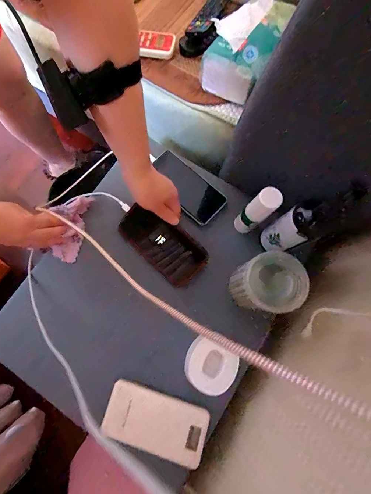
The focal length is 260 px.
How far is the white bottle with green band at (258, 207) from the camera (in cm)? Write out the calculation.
Edges: (278, 190), (237, 231)
Actual size across the line of sight: about 9.5 cm
Size in pixels = sqrt((278 - 237)^2 + (231 - 190)^2) = 58 px
Distance from the camera = focal length * actual size / size in pixels = 260 * 9.5 / 58 = 42.6 cm
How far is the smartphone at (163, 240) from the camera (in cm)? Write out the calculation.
Edges: (128, 210), (197, 274)
Actual size across the line of sight: about 16.7 cm
Size in pixels = sqrt((197 - 128)^2 + (274 - 210)^2) = 94 px
Distance from the camera = focal length * actual size / size in pixels = 260 * 16.7 / 94 = 46.2 cm
